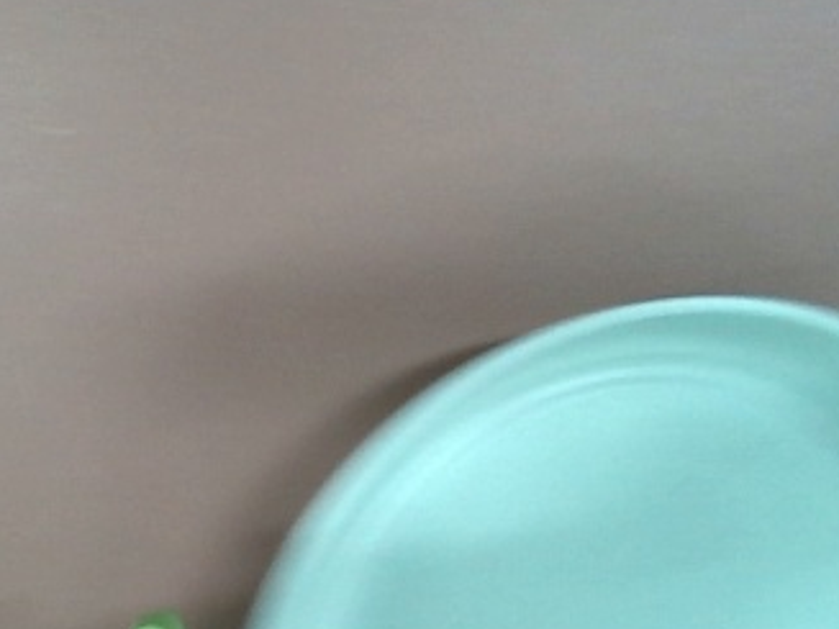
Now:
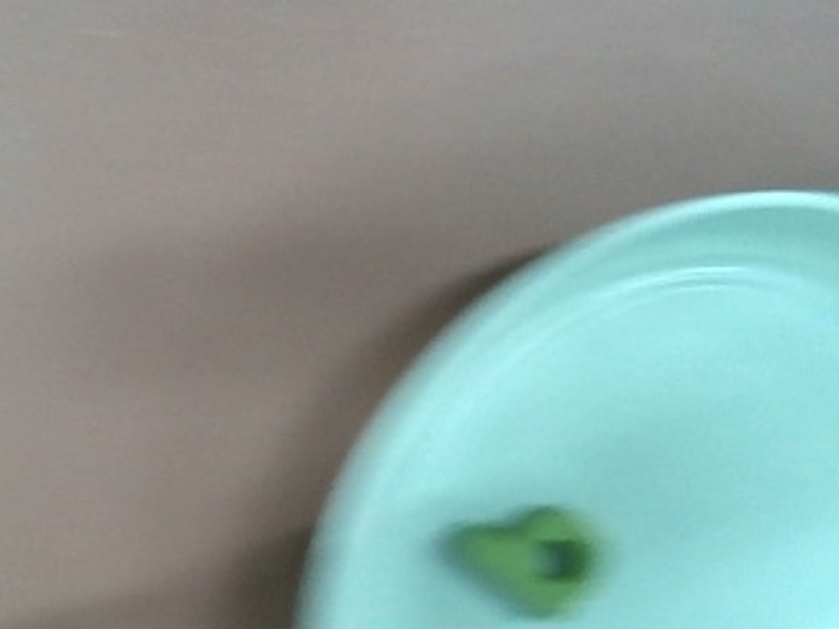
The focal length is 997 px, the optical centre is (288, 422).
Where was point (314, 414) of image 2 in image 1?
[280, 485]
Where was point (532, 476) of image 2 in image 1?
[489, 553]
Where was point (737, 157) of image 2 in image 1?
[700, 253]
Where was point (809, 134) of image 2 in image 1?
[773, 233]
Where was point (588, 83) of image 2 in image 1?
[554, 180]
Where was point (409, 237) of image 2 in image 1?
[376, 321]
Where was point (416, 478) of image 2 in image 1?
[373, 552]
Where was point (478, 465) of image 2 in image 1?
[435, 541]
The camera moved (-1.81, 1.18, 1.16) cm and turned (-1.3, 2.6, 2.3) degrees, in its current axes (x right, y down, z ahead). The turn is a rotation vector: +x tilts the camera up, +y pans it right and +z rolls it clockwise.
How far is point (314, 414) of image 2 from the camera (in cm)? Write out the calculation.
Match in image 1: (280, 485)
Lens distortion: small
Without the rotation = (280, 485) rotated by (1.3, -2.6, -2.3) degrees = (237, 464)
Disparity in x = 237 - 314 = -77 px
Pixels from centre = 237 - 288 = -51 px
Depth = (focal length × move right - pixels from centre × move ahead) / disparity = (997 × (-1.81) - (-51) × 1.16) / (-77) = (-1804.57 - (-59.16)) / (-77) = -1745.41 / (-77) = 22.7 cm
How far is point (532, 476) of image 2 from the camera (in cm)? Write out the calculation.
Match in image 1: (489, 553)
Lens distortion: small
Without the rotation = (489, 553) rotated by (1.3, -2.6, -2.3) degrees = (446, 522)
Disparity in x = 446 - 532 = -86 px
Pixels from centre = 446 - 288 = 158 px
Depth = (focal length × move right - pixels from centre × move ahead) / disparity = (997 × (-1.81) - 158 × 1.16) / (-86) = (-1804.57 - 183.28) / (-86) = -1987.85 / (-86) = 23.1 cm
